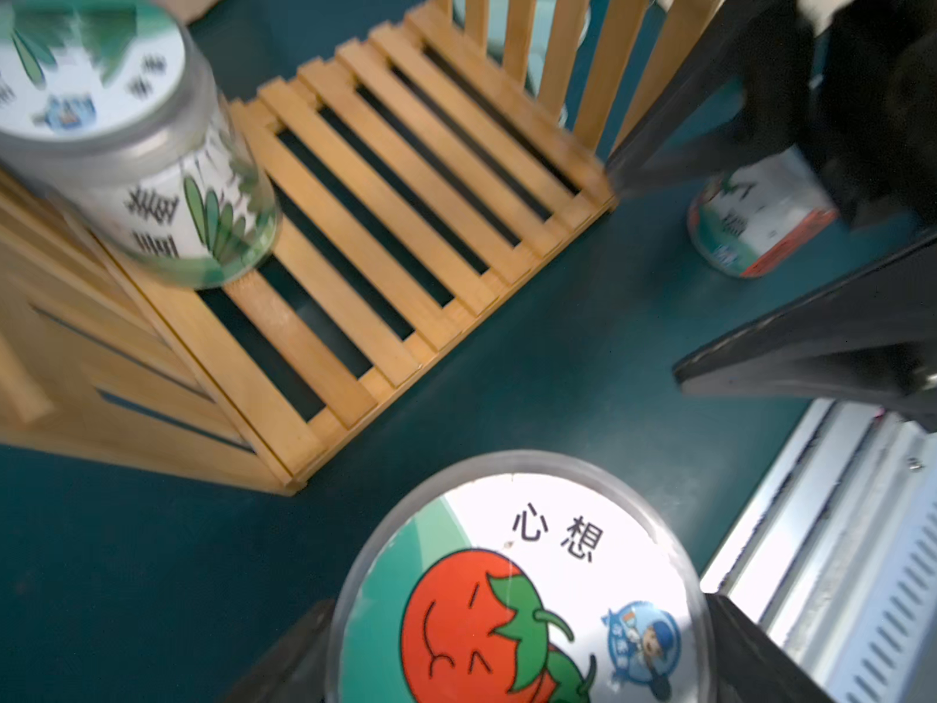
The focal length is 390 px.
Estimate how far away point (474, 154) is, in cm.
28.6
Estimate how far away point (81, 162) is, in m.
0.14
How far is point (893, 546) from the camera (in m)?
0.25
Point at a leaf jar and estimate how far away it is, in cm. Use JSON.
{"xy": [96, 101], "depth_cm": 14.2}
